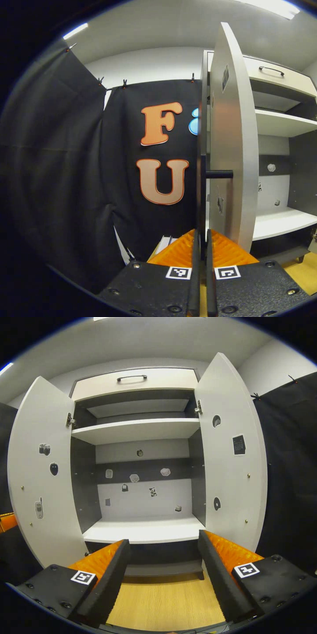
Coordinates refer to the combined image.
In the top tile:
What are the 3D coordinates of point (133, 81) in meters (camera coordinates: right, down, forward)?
(-0.136, -0.363, 0.511)

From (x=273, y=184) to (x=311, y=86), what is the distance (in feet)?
1.011

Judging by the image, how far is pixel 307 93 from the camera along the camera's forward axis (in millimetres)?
127

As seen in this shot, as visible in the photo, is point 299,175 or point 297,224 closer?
point 297,224

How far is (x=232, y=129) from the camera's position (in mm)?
109

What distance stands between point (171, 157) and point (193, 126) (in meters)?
0.129

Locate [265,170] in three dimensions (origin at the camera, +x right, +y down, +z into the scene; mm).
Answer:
(268, 36, 281)

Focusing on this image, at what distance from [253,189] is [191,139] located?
0.352m

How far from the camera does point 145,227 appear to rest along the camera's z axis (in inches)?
17.22

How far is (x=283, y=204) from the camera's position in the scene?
255 mm

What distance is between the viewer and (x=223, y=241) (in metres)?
0.090

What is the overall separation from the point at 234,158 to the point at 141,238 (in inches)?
19.13

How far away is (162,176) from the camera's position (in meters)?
0.429

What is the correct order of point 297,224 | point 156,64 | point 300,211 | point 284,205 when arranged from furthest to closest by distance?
1. point 156,64
2. point 284,205
3. point 300,211
4. point 297,224

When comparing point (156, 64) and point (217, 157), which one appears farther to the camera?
point (156, 64)

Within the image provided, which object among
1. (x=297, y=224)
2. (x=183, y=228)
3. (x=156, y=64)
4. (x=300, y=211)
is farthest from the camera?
(x=156, y=64)

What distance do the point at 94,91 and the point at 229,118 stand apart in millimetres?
512

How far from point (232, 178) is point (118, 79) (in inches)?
25.97

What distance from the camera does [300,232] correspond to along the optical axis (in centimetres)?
16.1

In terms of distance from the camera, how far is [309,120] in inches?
5.22

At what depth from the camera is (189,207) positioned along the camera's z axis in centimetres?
41.0

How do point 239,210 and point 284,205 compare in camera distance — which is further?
point 284,205

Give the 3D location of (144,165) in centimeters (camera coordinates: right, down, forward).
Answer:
(-4.5, 2.5, 43.7)
